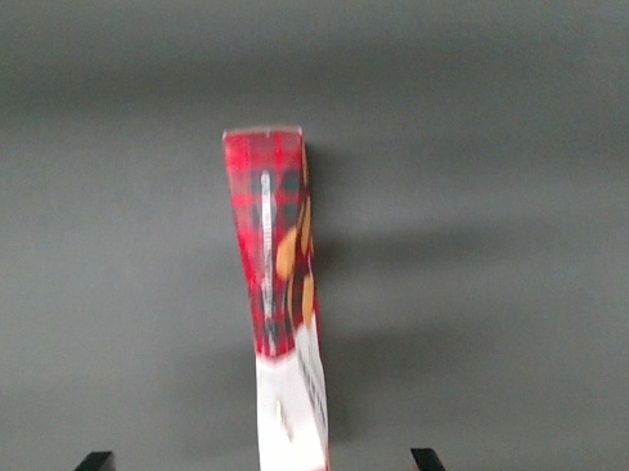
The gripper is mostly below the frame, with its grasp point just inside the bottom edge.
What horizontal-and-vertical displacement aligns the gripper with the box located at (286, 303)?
8 mm to the right, 30 mm up

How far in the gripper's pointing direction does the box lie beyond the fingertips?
111 mm

